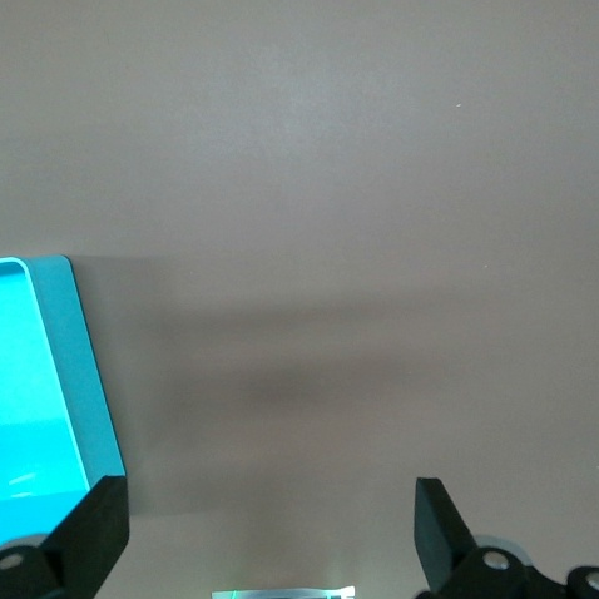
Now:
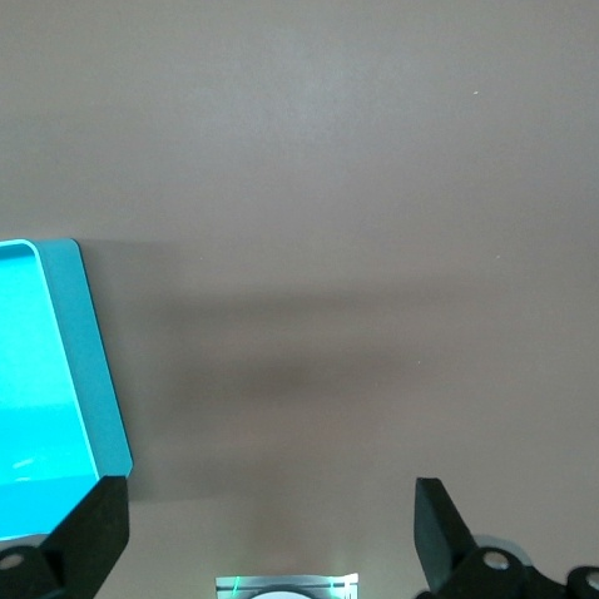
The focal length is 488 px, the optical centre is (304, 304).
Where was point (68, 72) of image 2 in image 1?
[57, 92]
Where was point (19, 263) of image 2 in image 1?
[10, 281]
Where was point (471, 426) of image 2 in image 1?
[464, 435]
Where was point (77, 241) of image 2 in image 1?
[68, 257]
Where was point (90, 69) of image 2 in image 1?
[80, 89]
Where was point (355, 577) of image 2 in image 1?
[351, 590]
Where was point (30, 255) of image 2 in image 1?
[21, 272]
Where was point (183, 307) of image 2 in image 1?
[174, 321]
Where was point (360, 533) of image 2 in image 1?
[355, 544]
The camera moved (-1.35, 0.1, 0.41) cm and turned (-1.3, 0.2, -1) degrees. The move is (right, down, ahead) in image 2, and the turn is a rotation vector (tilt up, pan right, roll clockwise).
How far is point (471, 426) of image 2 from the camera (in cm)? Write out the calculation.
In image 1: (464, 435)
Lens distortion: small
Without the rotation = (464, 435) rotated by (1.3, -0.2, 1) degrees = (459, 426)
Parallax in x = 459 − 471 = -12 px
Pixels from centre = 459 − 304 = 155 px
Depth = (focal length × move right − pixels from centre × move ahead) / parallax = (488 × (-1.35) − 155 × 0.41) / (-12) = (-658.8 − 63.55) / (-12) = -722.35 / (-12) = 60.2 cm
